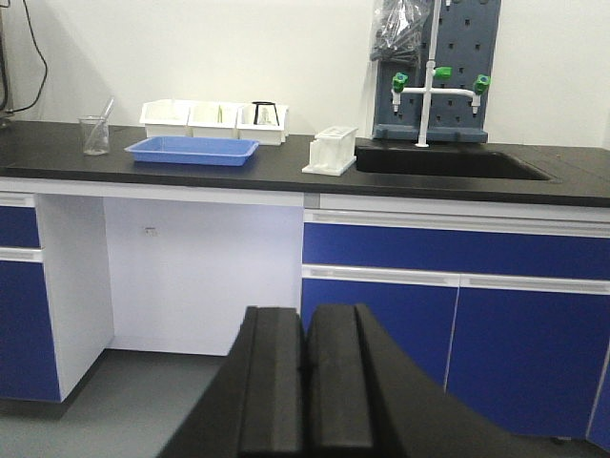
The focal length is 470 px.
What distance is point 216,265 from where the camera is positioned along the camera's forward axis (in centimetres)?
158.3

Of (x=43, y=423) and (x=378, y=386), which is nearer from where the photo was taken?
(x=378, y=386)

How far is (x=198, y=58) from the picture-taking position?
1.74 m

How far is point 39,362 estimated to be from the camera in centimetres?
131.9

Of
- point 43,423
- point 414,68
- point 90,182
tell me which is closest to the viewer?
point 90,182

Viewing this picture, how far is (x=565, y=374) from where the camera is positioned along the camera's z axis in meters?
1.22

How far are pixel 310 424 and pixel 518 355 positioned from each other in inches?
51.15

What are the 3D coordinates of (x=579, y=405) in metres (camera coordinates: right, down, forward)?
(0.718, 0.496, 1.240)

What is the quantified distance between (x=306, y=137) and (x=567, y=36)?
969mm

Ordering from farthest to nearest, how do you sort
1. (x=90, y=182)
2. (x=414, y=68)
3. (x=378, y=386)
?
(x=414, y=68)
(x=90, y=182)
(x=378, y=386)

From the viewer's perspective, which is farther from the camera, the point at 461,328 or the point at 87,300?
the point at 87,300

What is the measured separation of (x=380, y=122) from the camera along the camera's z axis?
1.74 m

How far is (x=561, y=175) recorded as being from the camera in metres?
1.28

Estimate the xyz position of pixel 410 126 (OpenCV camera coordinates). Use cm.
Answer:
(38.7, -32.5, 172.6)

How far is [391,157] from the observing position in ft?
5.19

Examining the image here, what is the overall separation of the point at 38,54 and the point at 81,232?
31.89 inches

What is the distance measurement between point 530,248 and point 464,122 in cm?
72.5

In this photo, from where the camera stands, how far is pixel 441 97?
1.70 metres

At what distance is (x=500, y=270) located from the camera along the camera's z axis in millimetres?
1151

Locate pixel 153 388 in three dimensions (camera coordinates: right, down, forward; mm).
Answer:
(-489, 565, 1552)

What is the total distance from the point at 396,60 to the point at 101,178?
103.9 cm

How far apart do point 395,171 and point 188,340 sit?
93.0 centimetres

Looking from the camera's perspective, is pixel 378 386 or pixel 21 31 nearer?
pixel 378 386
